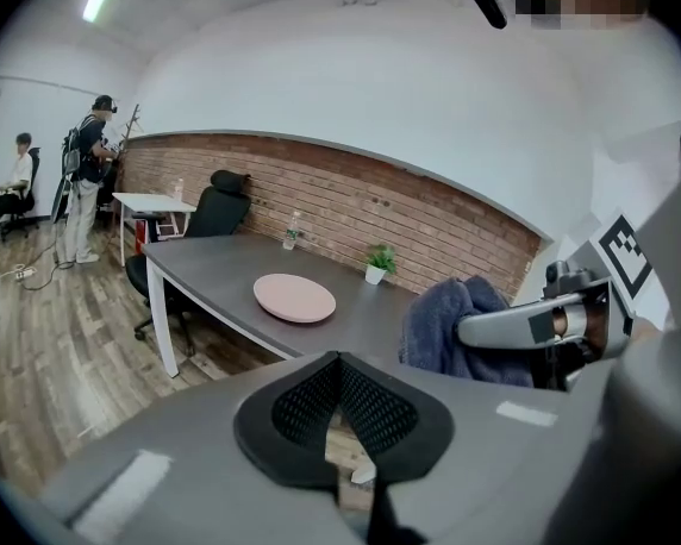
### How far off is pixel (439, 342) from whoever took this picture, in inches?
5.2 inches.

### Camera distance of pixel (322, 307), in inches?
21.6 inches.

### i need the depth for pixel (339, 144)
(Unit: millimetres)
872 millimetres.

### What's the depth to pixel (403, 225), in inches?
40.1 inches.

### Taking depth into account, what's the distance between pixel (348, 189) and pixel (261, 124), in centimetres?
75.8 centimetres.

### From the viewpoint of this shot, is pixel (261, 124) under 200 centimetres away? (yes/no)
Yes.

